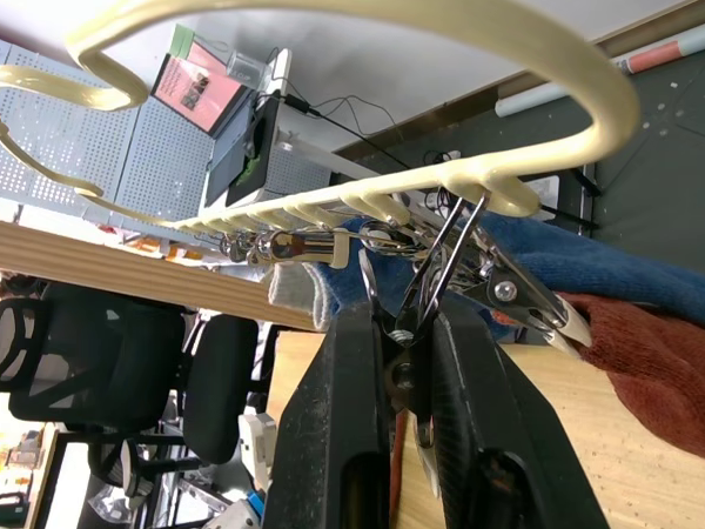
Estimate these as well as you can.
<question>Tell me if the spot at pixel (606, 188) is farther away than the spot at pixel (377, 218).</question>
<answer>yes</answer>
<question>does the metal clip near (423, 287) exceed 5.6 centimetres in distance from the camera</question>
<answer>yes</answer>
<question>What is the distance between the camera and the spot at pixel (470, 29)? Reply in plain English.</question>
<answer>The spot at pixel (470, 29) lies at roughly 6.2 centimetres from the camera.</answer>
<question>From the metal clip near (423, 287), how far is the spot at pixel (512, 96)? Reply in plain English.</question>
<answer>The straight-line distance between the metal clip near (423, 287) and the spot at pixel (512, 96) is 126.1 centimetres.</answer>
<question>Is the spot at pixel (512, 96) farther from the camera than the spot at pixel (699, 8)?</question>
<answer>yes</answer>
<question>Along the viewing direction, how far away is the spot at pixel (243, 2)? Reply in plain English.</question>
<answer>The spot at pixel (243, 2) sits 7.9 centimetres from the camera.</answer>
